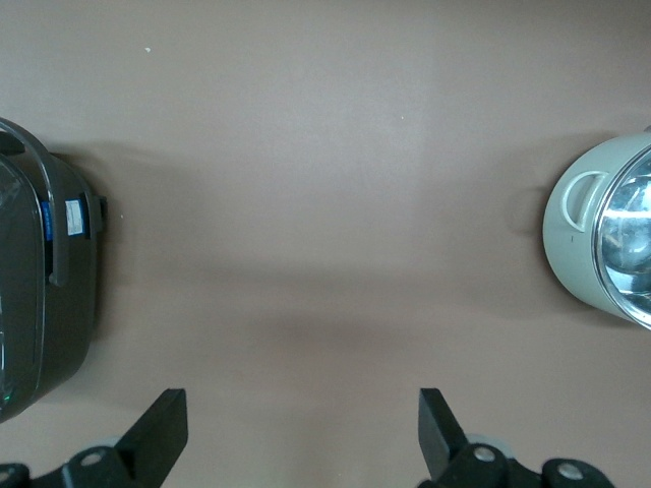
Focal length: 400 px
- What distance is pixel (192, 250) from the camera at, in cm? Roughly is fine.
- 60 cm.
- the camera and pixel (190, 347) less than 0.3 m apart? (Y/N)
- N
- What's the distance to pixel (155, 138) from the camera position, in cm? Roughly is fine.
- It's roughly 57 cm from the lens.
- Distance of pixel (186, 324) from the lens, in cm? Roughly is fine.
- Its depth is about 61 cm.
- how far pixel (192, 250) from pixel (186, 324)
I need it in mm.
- It comes to 118 mm.
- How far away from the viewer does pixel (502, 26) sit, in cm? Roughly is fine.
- The camera is 53 cm from pixel (502, 26).
